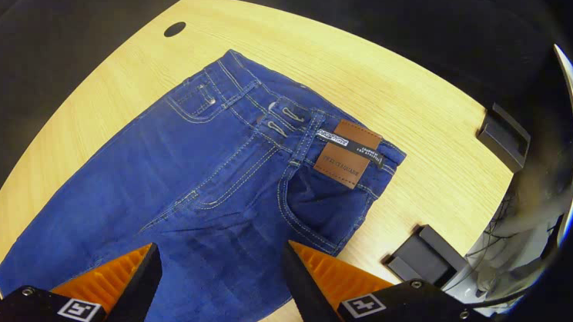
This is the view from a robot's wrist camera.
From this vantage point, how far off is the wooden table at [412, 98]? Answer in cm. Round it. About 26 centimeters from the camera.
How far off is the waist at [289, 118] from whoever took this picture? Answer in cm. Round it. 26 centimeters.
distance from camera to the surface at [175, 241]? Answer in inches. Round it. It's roughly 9 inches from the lens.
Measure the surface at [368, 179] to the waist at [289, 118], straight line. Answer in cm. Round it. Roughly 11 centimeters.
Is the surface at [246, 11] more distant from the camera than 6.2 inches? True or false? True.
